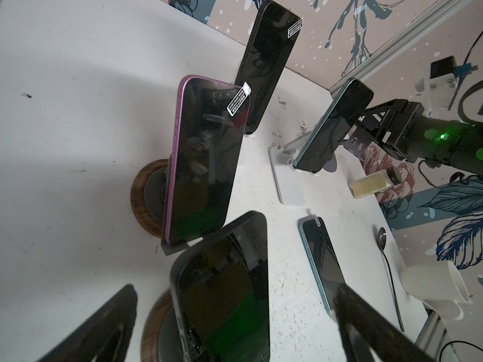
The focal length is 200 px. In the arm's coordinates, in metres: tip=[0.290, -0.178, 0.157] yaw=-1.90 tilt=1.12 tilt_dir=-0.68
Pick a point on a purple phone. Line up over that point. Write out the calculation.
Purple phone: pixel (202, 156)
Spot straight below the gripper: (210, 294)
Offset right in the image ≈ -0.002 m
Offset up in the image ≈ 0.101 m
Image right, in the arm's axes = (cos(yaw), sin(yaw)) = (cos(-1.90), sin(-1.90)) = (-0.323, -0.946)
Image up, in the arm's axes = (-sin(yaw), cos(yaw)) = (0.946, -0.323)
Move = offset right * image right + offset up * image up = -0.002 * (-0.323, -0.946) + 0.101 * (0.946, -0.323) = (0.096, -0.031) m
New position = tip + move = (0.290, -0.178) + (0.096, -0.031) = (0.386, -0.209) m
Length of the move = sqrt(0.096^2 + (-0.031)^2) = 0.101 m
Lined up already (within 0.02 m)? 0.101 >= 0.02, so no
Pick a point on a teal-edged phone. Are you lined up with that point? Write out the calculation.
Teal-edged phone: pixel (335, 125)
Spot straight below the gripper: (210, 294)
Offset right in the image ≈ 0.200 m
Offset up in the image ≈ 0.221 m
Image right, in the arm's axes = (cos(yaw), sin(yaw)) = (cos(-1.90), sin(-1.90)) = (-0.323, -0.946)
Image up, in the arm's axes = (-sin(yaw), cos(yaw)) = (0.946, -0.323)
Move = offset right * image right + offset up * image up = 0.200 * (-0.323, -0.946) + 0.221 * (0.946, -0.323) = (0.144, -0.261) m
New position = tip + move = (0.290, -0.178) + (0.144, -0.261) = (0.434, -0.439) m
Length of the move = sqrt(0.144^2 + (-0.261)^2) = 0.298 m
Lined up (within 0.02 m)? 0.298 >= 0.02, so no
